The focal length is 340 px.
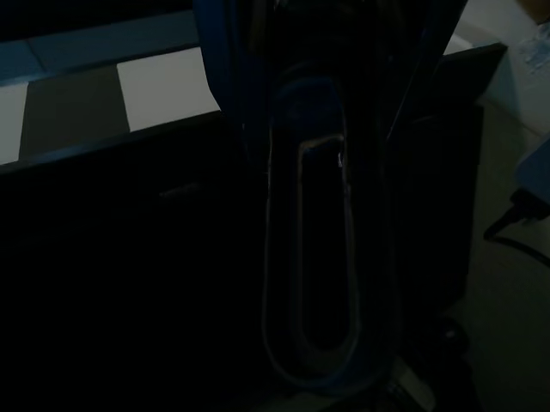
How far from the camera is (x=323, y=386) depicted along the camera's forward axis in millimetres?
64

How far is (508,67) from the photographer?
0.821 meters

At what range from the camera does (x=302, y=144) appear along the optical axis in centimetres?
6.3

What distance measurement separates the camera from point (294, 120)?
6.6cm

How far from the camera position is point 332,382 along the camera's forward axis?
0.063 m
